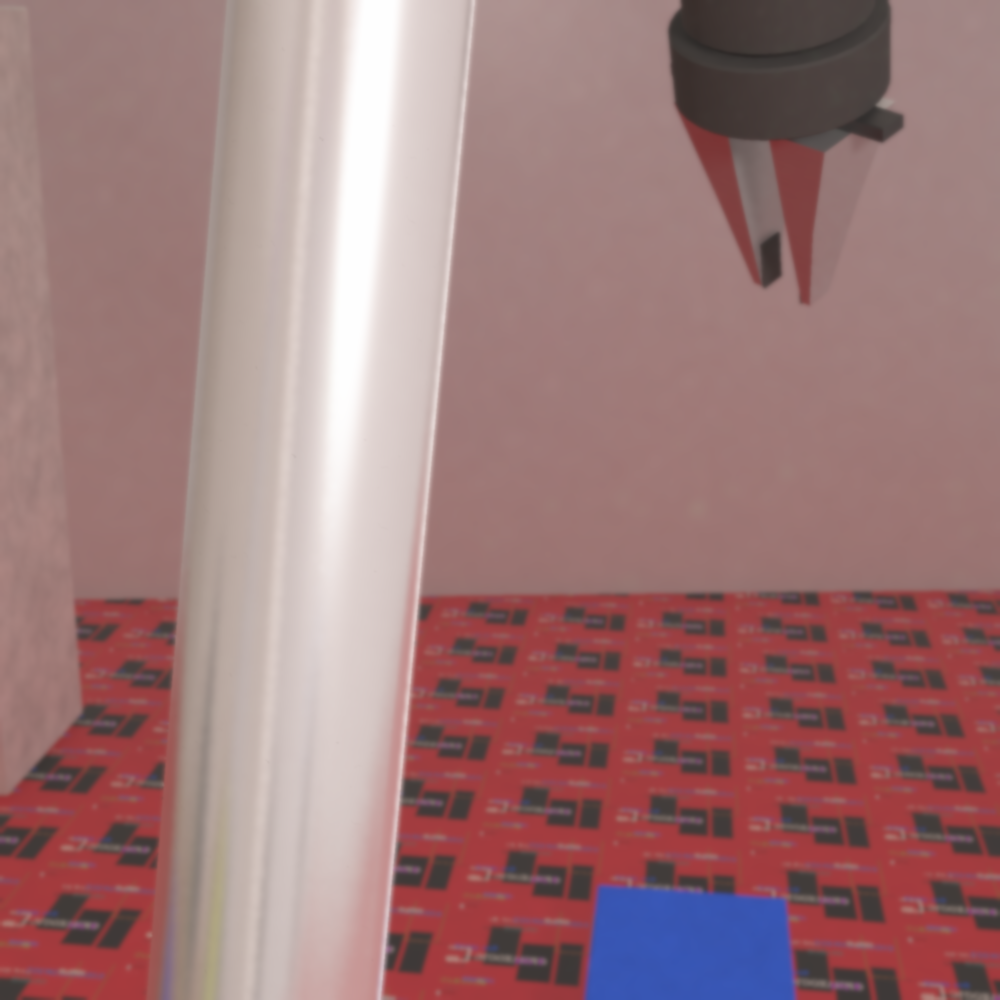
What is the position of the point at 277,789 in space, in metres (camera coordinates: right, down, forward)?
(-0.037, 0.048, 0.256)

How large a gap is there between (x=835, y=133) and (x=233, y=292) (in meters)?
0.33

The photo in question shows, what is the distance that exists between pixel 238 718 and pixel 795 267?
382 mm

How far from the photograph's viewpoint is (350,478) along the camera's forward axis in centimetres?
25.3

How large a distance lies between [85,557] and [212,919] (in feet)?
10.57

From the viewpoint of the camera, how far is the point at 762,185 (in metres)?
0.58

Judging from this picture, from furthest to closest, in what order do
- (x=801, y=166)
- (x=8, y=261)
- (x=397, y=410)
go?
(x=8, y=261), (x=801, y=166), (x=397, y=410)

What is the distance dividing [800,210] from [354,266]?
1.110 feet

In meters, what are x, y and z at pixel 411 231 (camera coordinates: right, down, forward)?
(-0.015, -0.044, 0.254)

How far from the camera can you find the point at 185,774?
0.857ft

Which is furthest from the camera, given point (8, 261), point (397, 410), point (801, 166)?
point (8, 261)

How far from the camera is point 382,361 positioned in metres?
0.25

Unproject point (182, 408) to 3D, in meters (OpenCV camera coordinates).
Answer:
(-0.675, -0.195, 3.278)

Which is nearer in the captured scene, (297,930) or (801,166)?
(297,930)

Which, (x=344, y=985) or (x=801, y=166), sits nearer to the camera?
(x=344, y=985)

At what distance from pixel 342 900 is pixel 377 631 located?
0.05 m

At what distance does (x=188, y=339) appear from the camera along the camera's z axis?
3.23m

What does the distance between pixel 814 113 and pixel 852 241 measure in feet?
9.31

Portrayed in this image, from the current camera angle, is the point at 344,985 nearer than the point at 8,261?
Yes

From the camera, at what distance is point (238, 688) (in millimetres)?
255

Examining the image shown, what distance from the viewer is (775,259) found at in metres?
0.60

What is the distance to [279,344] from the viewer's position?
24.9 centimetres

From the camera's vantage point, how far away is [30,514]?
2.56 metres
